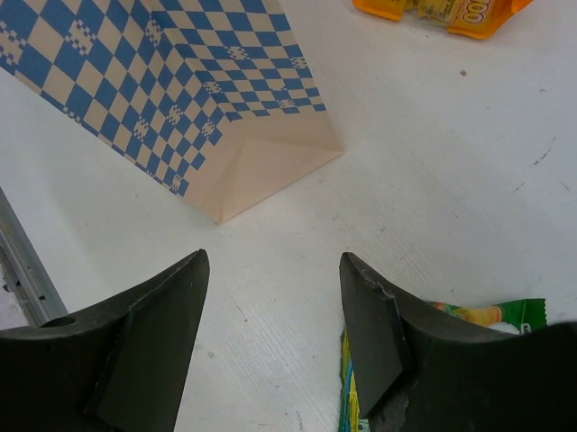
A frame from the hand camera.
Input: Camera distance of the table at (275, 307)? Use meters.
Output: Around 0.342 meters.
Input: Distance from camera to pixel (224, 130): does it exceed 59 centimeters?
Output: no
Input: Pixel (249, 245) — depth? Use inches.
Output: It's 14.1 inches away.
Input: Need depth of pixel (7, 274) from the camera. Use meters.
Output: Roughly 0.399 meters.
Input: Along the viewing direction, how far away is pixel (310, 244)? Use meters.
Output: The camera is 0.348 meters from pixel (310, 244).
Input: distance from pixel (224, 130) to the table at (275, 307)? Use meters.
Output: It's about 0.172 meters.
